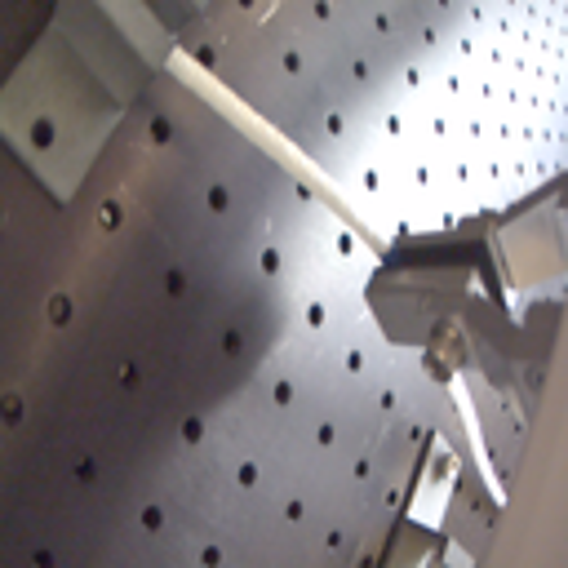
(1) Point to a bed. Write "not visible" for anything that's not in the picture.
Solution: not visible
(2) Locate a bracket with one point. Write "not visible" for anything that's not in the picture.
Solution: <68, 104>
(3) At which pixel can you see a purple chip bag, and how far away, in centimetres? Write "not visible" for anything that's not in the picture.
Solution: not visible
